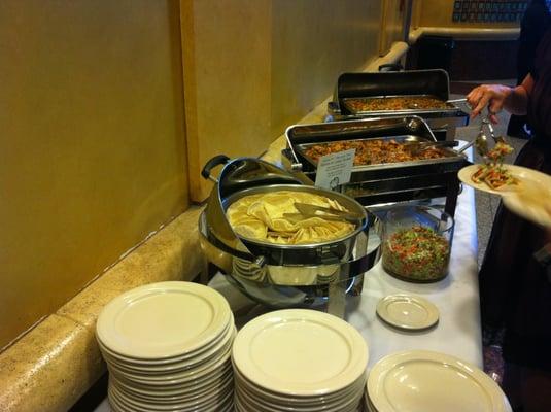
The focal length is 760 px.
(1) How long is it, the chafing dish lid at x=393, y=83? Tell me briefly.
Solution: My estimate is 1.7 ft.
(2) How long is it, the round white plate at x=300, y=352? Tell me briefly.
Solution: My estimate is 1.0 ft.
(3) Width of the round chafing dish at x=275, y=259 please. Tell me briefly.
Solution: Maybe 1.4 ft.
(4) the chafing dish lid at x=393, y=83 or the round white plate at x=300, y=352 nearer to camera
Tell me briefly.
Solution: The round white plate sits closer.
(5) Need the closer of the open chafing dish at x=381, y=174 and the round chafing dish at x=275, y=259 to the camera. Tell me briefly.
Solution: The round chafing dish is closer to the camera.
